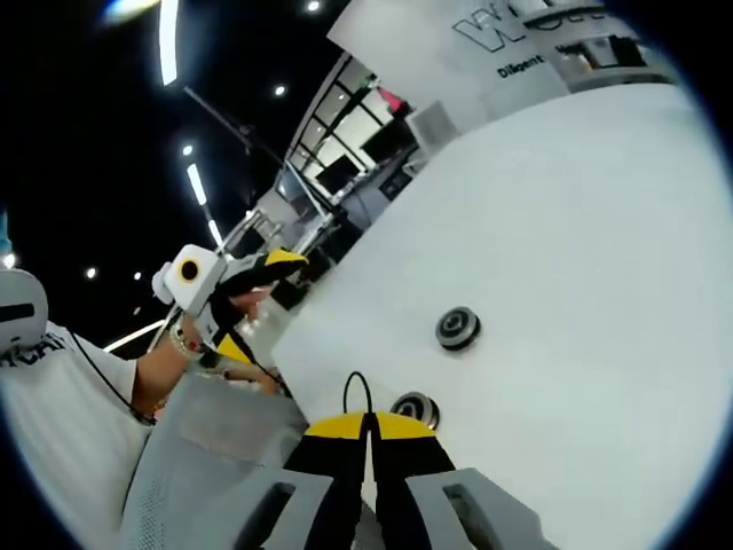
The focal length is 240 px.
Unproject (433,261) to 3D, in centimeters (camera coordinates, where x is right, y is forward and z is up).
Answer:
(9.6, 35.2, 4.4)

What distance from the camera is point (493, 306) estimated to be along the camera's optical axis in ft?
0.709

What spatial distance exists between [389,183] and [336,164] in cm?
88.8

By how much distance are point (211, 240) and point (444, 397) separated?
5.445 metres

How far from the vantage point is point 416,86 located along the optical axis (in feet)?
5.242

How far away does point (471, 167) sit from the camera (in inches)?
20.67

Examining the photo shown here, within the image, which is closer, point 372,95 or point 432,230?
point 432,230

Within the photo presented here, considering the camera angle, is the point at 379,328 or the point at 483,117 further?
the point at 483,117

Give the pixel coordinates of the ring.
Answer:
(357, 395)

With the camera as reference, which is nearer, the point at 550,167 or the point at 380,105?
the point at 550,167

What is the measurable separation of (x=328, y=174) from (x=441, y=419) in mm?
2793

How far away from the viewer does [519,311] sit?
189 mm

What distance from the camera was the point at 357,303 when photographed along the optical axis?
17.15 inches

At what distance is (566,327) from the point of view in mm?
142

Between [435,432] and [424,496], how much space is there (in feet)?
0.476

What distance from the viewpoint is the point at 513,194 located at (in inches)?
12.38

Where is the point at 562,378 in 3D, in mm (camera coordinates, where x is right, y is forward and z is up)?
(135, 121, -61)

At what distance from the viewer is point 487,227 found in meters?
0.309
